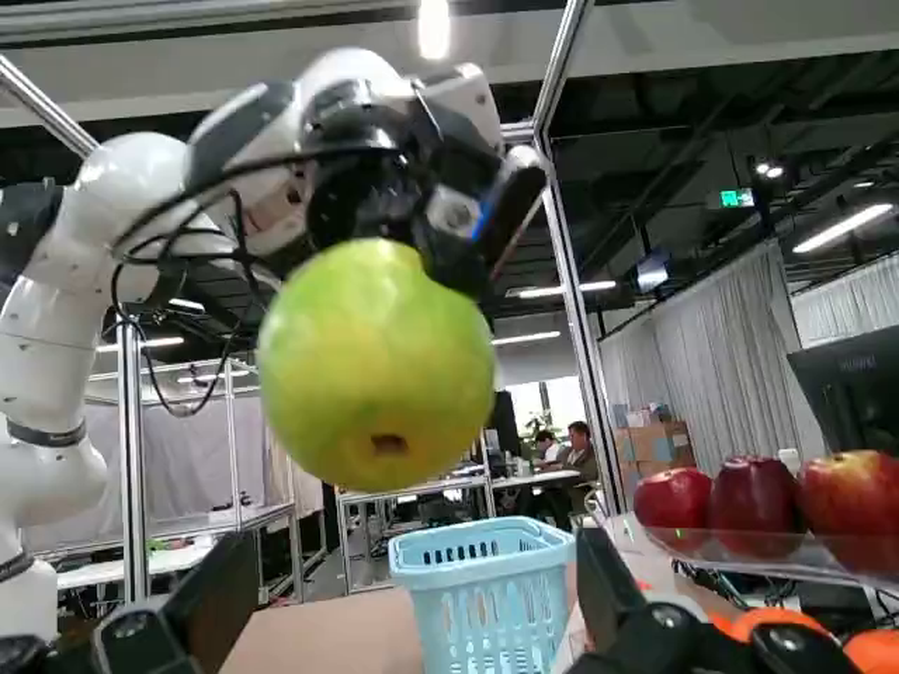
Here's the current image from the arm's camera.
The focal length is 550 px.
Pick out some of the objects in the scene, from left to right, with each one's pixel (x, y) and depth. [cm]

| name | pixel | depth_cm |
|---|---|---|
| blue plastic basket | [489, 596] | 60.1 |
| red apple | [673, 504] | 50.0 |
| red apple | [753, 509] | 43.8 |
| red apple | [850, 500] | 37.2 |
| black computer monitor | [851, 385] | 97.7 |
| clear plastic tray | [856, 560] | 36.7 |

